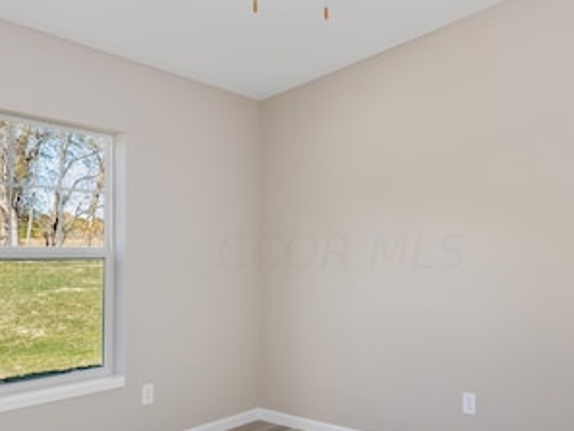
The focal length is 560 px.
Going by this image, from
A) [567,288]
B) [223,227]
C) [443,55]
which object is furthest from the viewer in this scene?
[223,227]

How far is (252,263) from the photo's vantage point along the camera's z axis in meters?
4.33

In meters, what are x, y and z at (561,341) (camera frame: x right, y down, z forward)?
(1.49, 0.68, 2.86)

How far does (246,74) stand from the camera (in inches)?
155

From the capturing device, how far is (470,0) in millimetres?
3181

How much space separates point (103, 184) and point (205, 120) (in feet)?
2.83

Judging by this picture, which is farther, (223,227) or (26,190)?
(223,227)

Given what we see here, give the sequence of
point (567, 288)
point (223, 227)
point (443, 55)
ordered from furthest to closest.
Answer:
point (223, 227) → point (443, 55) → point (567, 288)

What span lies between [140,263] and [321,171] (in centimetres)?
139

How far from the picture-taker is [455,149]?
11.0 ft

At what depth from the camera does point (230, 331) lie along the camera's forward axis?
13.6ft

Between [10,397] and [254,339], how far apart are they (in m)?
1.73

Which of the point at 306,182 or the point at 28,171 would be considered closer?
the point at 28,171

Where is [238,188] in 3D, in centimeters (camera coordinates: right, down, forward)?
(-34, -19, 425)

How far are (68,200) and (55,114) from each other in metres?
0.50

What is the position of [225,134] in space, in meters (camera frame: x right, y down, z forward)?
(-0.43, -0.58, 4.18)

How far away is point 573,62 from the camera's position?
293cm

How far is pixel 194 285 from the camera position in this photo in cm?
391

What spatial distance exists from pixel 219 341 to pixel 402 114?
2032 millimetres

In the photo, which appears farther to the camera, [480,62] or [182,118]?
[182,118]

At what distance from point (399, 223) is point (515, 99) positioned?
3.35ft

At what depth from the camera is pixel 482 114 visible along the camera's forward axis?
3260 millimetres

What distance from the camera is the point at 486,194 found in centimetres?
321
